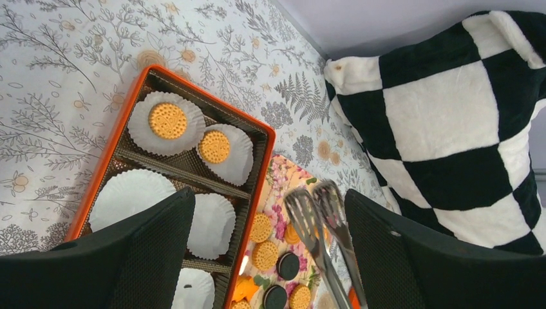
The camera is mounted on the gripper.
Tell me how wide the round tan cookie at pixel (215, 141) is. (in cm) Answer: 4 cm
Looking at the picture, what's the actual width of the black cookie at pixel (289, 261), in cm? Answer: 5 cm
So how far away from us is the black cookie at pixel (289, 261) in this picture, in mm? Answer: 483 mm
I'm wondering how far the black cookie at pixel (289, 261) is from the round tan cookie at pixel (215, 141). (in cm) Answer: 25 cm
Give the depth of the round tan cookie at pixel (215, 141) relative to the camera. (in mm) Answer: 404 mm
